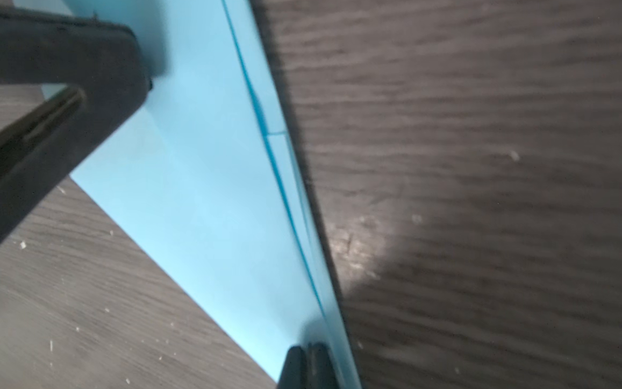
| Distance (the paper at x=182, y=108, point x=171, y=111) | 0.4 cm. |
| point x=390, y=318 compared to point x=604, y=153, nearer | Point x=604, y=153. |
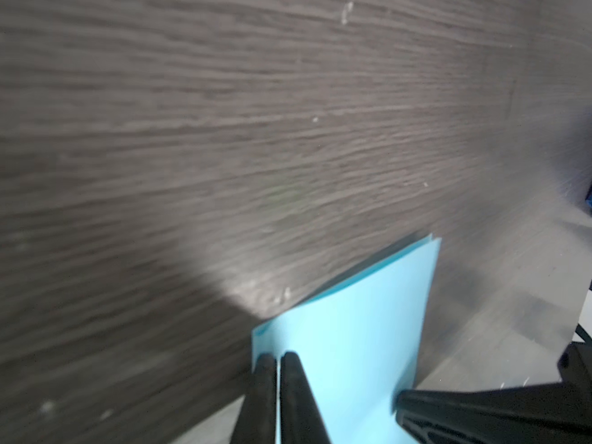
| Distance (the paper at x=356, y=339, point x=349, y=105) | 8.7 cm. |
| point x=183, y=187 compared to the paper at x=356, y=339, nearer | Point x=183, y=187. |
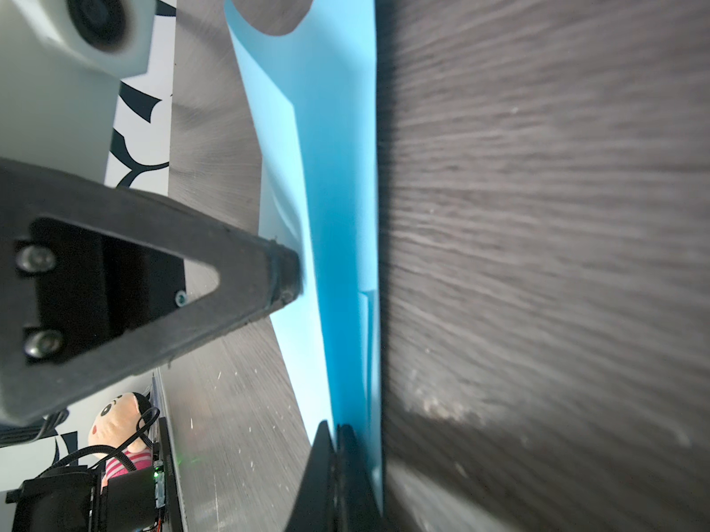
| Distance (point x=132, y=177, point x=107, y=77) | 53.3 cm. |
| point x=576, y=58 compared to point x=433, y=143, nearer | Point x=576, y=58. |
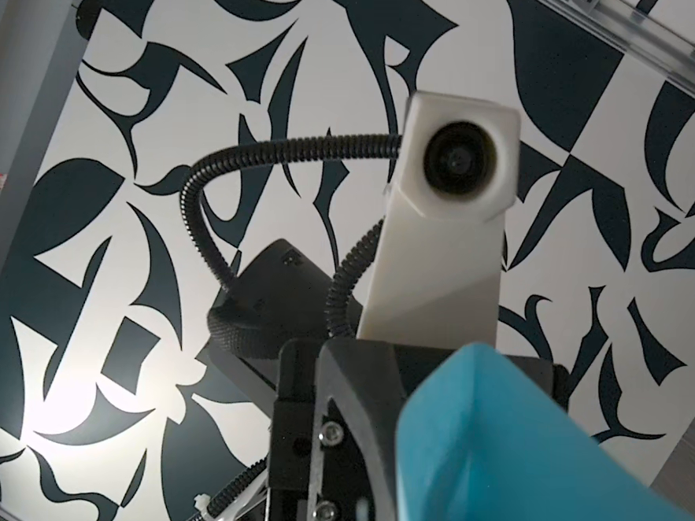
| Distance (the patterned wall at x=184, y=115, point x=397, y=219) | 72.2 cm. |
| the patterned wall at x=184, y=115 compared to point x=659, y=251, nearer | Point x=659, y=251. |
